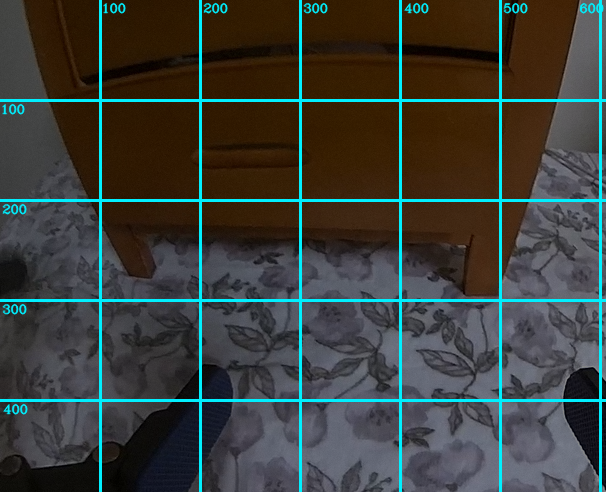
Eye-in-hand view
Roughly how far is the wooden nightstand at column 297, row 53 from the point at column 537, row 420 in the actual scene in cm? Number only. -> 38.3
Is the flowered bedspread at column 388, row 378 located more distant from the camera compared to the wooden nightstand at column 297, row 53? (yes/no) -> Yes
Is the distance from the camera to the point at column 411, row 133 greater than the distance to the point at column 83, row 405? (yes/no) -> No
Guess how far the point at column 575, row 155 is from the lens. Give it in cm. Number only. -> 57.5
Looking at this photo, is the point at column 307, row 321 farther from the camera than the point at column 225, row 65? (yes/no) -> Yes
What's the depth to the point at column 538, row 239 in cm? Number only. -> 45.2
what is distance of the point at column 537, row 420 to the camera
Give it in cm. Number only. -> 29.8
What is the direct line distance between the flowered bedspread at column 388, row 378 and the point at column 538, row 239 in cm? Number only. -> 27.7
